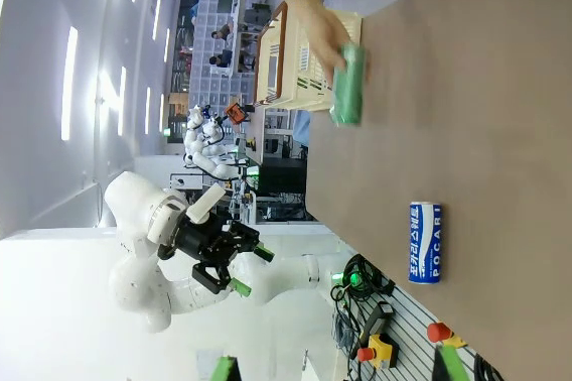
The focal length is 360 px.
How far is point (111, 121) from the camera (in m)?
4.15
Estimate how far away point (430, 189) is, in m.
0.61
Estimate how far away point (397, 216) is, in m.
0.72
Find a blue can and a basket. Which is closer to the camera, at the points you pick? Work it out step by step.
Blue can: pixel (425, 243), depth: about 56.6 cm
Basket: pixel (294, 65), depth: about 78.8 cm
Compare the depths: 56.6 < 78.8
Closer to the camera: blue can
